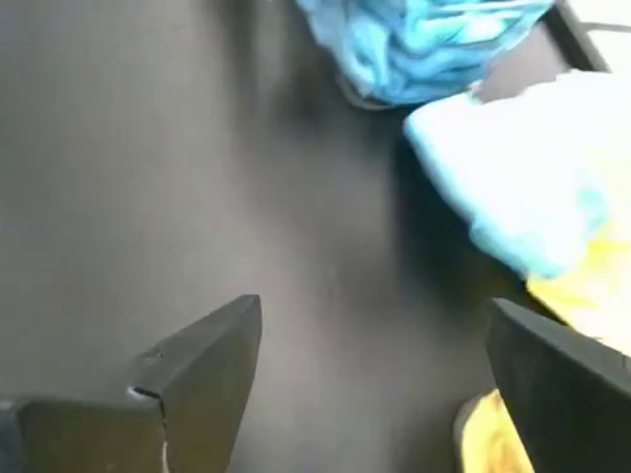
pixel (356, 304) depth estimate	283 millimetres.
camera depth of pixel (17, 122)	305 millimetres.
dist pixel (17, 122) to pixel (260, 30)	209 millimetres.
shallower of pixel (260, 30) and pixel (189, 392)	Pixel (189, 392).
